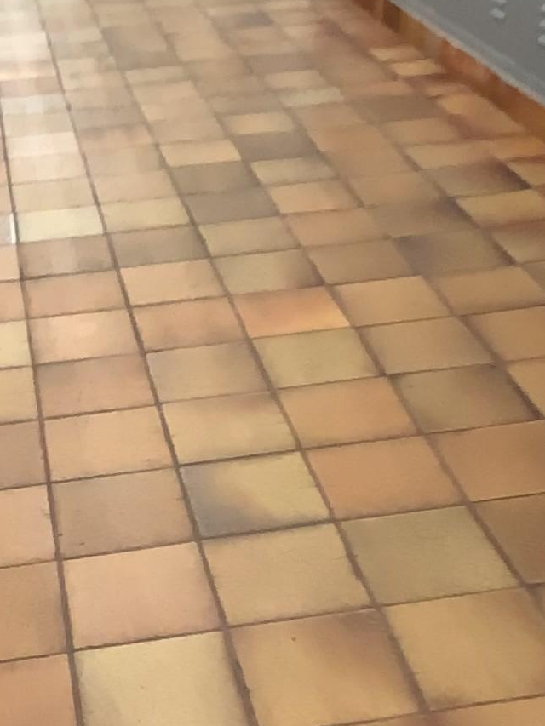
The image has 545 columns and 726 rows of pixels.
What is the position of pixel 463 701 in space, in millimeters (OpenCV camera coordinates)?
(274, 487, 2013)

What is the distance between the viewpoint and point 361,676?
6.77ft

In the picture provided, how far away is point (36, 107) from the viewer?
186 inches

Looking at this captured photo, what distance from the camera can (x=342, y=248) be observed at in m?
3.56

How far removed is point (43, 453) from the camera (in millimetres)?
2650

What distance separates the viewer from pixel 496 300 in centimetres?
326

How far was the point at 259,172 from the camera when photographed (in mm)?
4097

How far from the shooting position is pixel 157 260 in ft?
11.5

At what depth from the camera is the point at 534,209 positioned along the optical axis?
3.77 metres

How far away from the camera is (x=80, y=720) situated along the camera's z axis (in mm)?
1985

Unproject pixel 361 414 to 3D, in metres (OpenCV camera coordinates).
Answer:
(0.18, 0.10, 2.77)
